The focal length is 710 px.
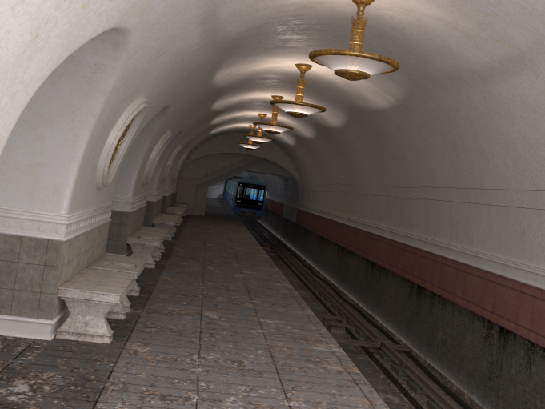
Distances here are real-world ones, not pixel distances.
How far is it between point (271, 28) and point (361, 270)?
10795mm

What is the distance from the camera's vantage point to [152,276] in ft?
39.9

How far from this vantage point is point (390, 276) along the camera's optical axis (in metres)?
16.1

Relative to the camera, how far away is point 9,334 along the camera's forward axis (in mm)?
7025

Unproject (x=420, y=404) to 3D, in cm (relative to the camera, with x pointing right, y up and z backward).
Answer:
(214, -289, -1031)

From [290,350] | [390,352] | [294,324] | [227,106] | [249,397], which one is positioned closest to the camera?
[249,397]

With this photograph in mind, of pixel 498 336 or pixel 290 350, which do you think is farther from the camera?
pixel 498 336

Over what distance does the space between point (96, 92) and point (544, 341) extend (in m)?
5.94

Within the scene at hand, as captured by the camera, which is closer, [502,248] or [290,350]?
[290,350]

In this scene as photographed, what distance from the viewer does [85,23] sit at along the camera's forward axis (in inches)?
180

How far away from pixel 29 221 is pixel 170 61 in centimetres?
248

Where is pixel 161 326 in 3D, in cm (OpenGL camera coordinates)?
(-128, -141, -831)

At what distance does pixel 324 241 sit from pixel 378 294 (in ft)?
27.5

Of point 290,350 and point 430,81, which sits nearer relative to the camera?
point 290,350

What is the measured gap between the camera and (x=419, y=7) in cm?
769

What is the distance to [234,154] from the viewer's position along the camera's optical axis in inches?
1282

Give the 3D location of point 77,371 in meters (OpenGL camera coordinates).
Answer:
(-1.65, -1.41, -6.13)

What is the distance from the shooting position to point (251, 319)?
9461 millimetres

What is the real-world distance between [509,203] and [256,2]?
4592 millimetres

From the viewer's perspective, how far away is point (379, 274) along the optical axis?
17.1m

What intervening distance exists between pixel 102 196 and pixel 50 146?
2274 mm

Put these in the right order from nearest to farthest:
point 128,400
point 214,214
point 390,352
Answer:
point 128,400, point 390,352, point 214,214

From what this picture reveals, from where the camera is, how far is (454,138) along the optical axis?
35.8 feet
